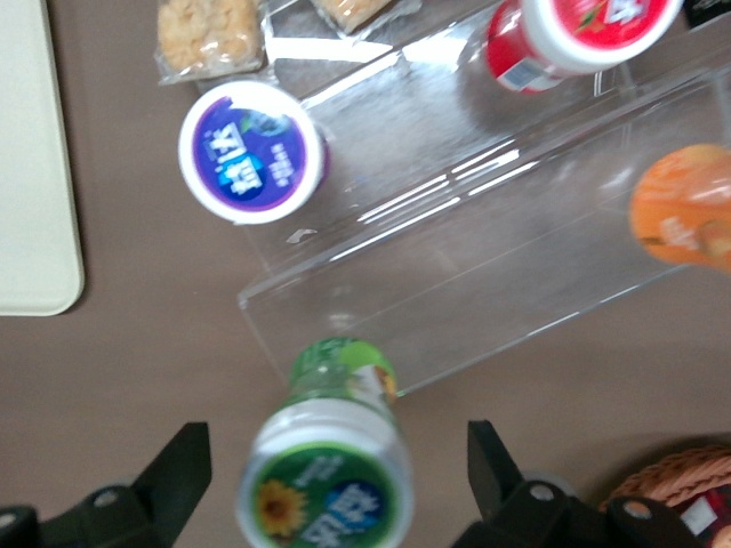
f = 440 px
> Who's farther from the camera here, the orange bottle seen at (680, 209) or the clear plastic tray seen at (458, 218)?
clear plastic tray
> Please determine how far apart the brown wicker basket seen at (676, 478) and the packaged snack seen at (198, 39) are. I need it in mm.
456
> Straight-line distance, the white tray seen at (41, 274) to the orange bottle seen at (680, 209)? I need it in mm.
428
